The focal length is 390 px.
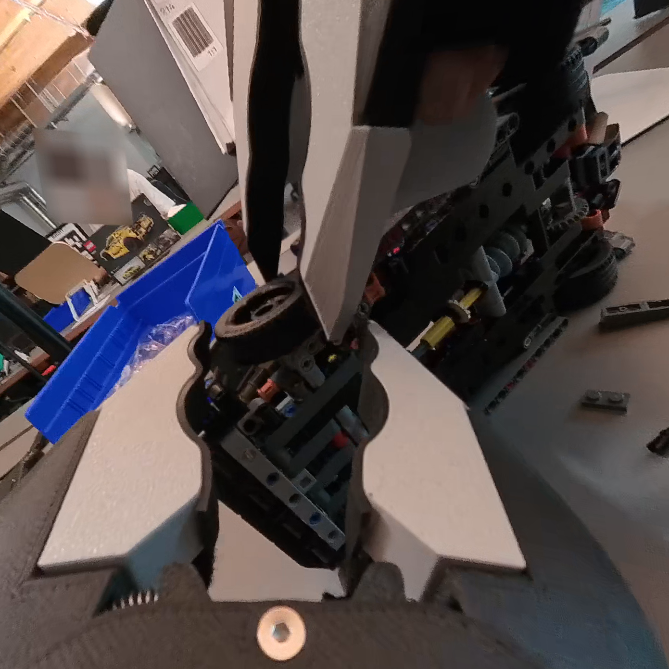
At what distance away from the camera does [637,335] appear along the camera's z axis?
0.21 metres

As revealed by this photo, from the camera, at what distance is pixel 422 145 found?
0.11 meters

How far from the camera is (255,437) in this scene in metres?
0.14

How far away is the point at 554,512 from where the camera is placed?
2.83 inches

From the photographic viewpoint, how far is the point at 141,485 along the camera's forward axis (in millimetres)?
66

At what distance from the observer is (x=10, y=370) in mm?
1896

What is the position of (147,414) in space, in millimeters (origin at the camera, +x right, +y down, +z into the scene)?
(-44, 19, 83)

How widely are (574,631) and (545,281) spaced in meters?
0.19

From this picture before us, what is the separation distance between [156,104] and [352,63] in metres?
0.39

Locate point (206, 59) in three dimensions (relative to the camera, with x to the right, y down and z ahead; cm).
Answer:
(-11.6, -23.5, 34.3)

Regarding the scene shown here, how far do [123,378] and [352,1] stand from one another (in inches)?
18.77

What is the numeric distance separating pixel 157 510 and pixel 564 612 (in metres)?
0.06

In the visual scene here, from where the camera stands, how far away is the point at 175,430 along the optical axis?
80mm

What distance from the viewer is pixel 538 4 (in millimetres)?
91

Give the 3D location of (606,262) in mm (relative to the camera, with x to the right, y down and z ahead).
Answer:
(138, -35, 229)

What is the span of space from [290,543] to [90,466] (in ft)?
0.38

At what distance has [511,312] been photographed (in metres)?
0.21
